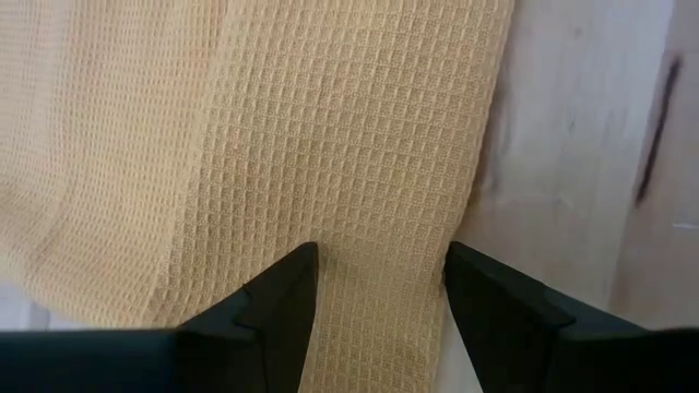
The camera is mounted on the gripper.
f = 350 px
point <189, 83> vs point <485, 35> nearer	point <485, 35>
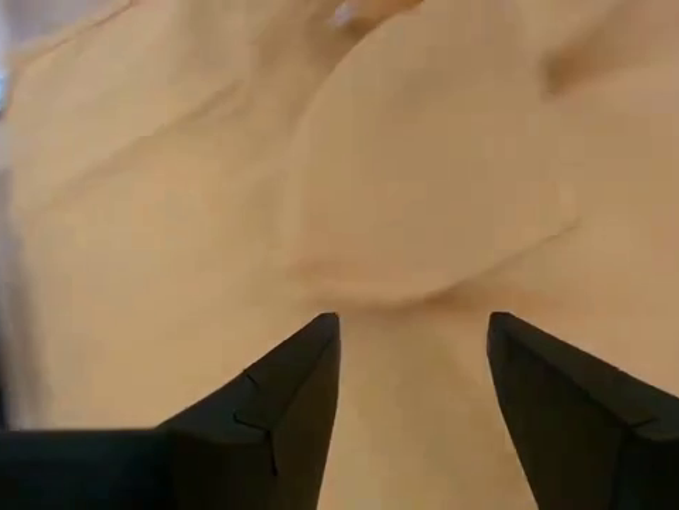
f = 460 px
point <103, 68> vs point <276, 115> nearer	point <276, 115>
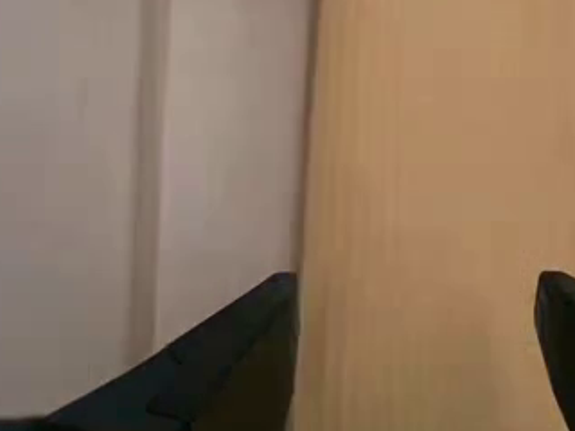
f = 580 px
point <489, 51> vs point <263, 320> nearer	point <263, 320>
